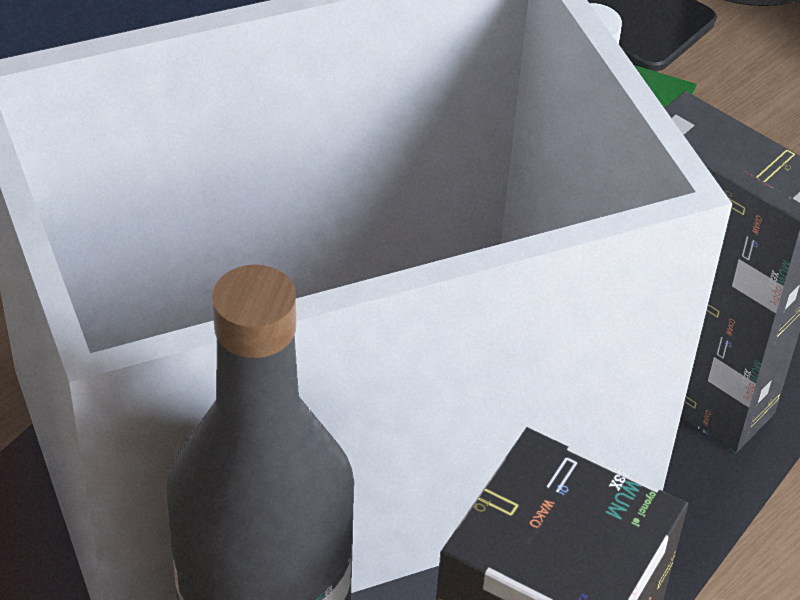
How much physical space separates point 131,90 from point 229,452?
0.254m

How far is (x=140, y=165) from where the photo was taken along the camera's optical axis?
3.035 ft

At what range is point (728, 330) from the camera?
3.092 feet

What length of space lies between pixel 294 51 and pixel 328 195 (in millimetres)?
108

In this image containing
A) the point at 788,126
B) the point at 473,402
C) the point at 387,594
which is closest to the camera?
the point at 473,402

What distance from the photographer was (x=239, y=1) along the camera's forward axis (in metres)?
2.259

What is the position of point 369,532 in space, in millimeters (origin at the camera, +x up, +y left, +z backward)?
(-113, 15, -895)

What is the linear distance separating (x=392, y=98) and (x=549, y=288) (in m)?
0.194

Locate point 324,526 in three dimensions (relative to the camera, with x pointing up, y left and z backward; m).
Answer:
(-0.089, 0.030, -0.724)

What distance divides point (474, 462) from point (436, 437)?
36 millimetres

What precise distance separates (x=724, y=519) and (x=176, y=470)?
353mm

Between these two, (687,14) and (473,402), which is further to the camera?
(687,14)

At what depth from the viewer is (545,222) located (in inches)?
39.45

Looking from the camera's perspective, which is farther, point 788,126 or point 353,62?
point 788,126

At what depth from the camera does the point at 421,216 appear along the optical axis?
3.396 ft

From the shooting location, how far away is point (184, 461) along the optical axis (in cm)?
72.6

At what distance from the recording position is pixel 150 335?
1.021m

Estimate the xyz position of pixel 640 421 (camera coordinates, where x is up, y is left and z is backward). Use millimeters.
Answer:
(-61, -120, -915)

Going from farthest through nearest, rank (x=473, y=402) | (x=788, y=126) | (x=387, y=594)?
(x=788, y=126), (x=387, y=594), (x=473, y=402)

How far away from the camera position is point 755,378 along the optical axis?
3.114ft

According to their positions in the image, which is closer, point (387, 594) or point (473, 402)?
point (473, 402)

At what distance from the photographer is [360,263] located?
41.12 inches

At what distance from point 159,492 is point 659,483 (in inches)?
11.44
